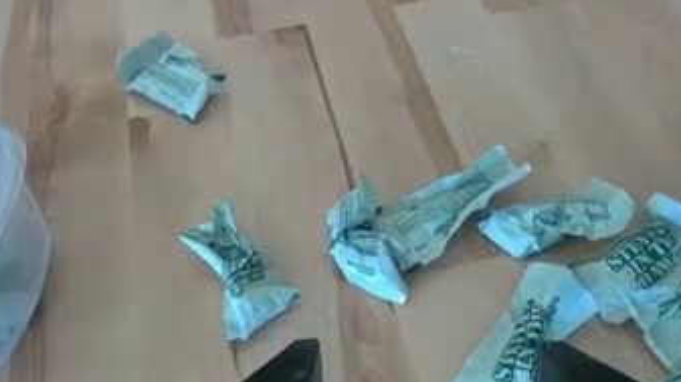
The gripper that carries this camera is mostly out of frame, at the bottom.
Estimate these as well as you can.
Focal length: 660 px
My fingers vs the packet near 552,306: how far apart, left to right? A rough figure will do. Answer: It's 2 in to the right.
